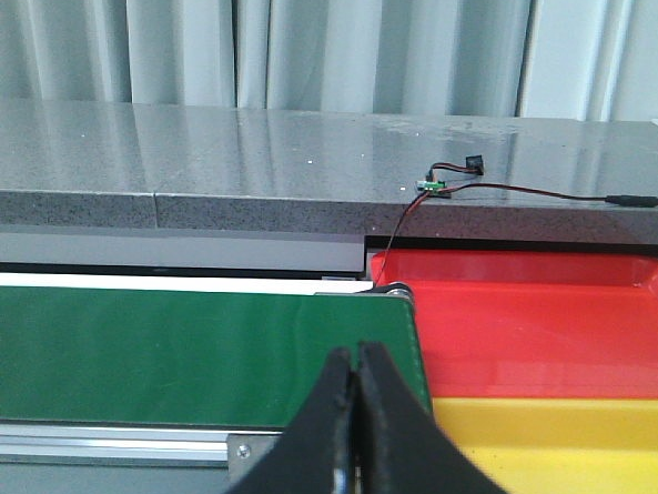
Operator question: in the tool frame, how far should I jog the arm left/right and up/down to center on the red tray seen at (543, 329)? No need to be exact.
7 in to the right and 8 in down.
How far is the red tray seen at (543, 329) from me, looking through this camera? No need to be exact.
20 in.
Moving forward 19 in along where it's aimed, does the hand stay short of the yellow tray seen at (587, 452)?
No.
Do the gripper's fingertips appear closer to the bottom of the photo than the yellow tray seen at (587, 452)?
No.
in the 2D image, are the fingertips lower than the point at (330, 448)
No.
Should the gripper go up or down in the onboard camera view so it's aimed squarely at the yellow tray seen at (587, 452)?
Down.
